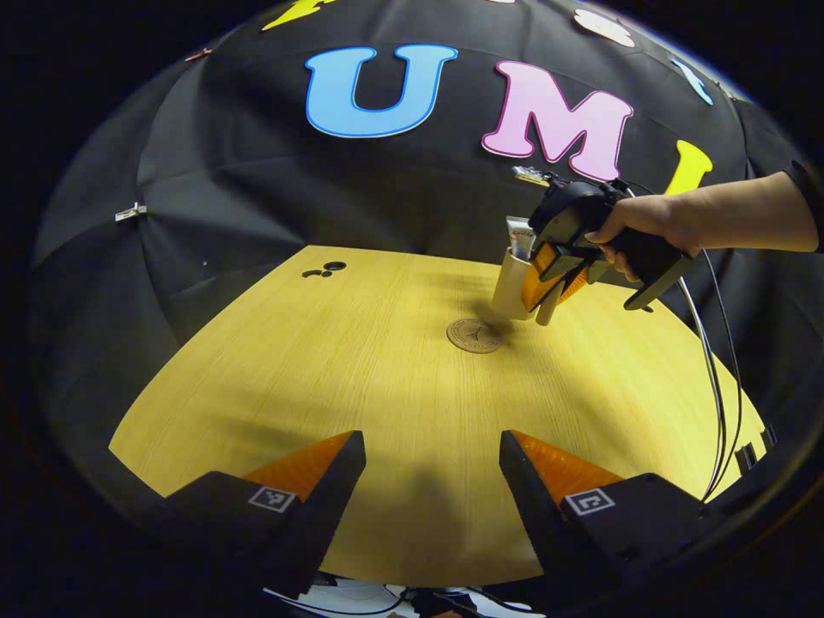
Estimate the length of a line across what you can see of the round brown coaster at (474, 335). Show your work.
True size: about 9.3 cm
Edge pixels: (446, 336), (503, 336)
Size in pixels = 503 - 446 = 57 px
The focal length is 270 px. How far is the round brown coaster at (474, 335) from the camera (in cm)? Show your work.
Distance = focal length * true size / size in pixels = 270 * 9.3 / 57 = 44.1 cm
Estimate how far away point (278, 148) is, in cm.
43.6
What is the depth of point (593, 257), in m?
0.298
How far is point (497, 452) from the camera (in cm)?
24.4
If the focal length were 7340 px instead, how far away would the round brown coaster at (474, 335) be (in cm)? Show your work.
Distance = focal length * true size / size in pixels = 7340 * 9.3 / 57 = 1197.6 cm
